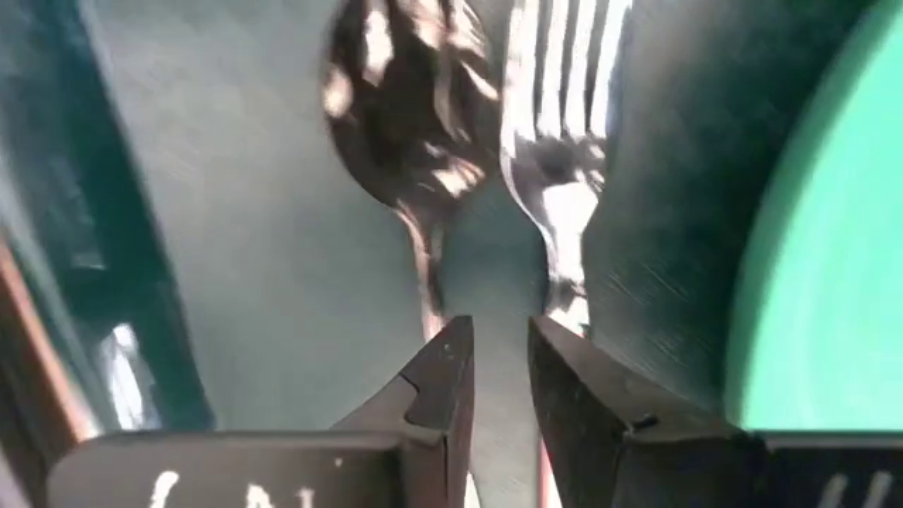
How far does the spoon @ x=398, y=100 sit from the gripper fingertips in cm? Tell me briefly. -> Close to 6.1 cm.
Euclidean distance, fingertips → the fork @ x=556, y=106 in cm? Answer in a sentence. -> It's 5.6 cm.
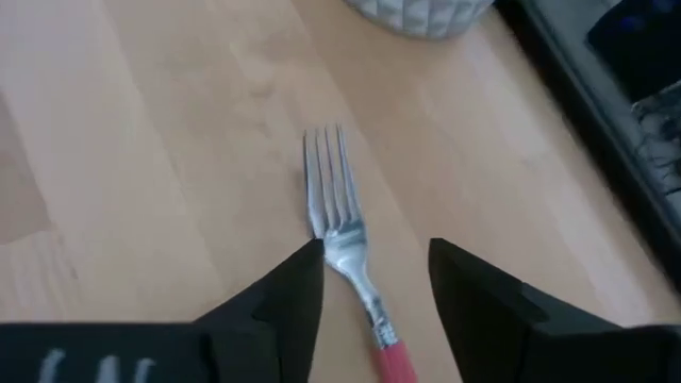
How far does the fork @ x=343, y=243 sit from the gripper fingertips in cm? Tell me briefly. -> Close to 5.1 cm.
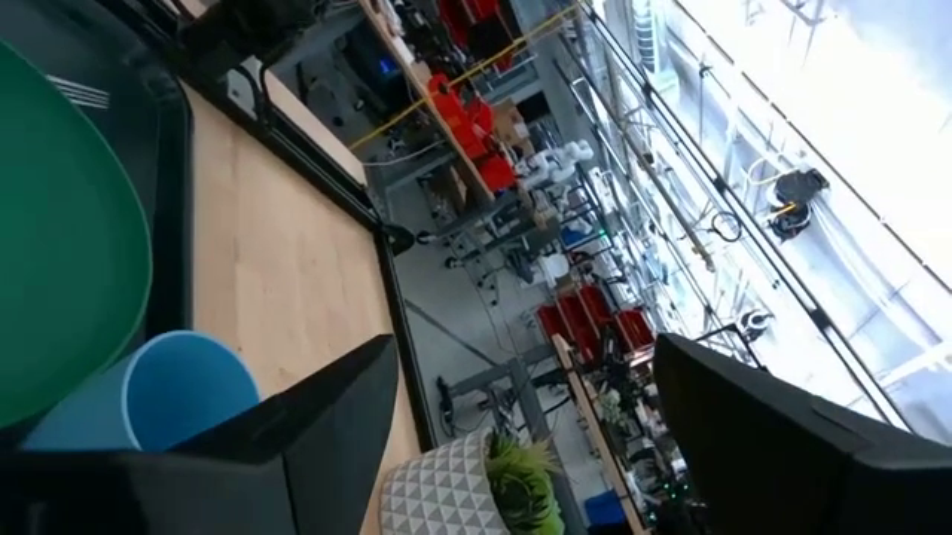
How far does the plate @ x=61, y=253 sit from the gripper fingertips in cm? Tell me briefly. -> Close to 31.8 cm.
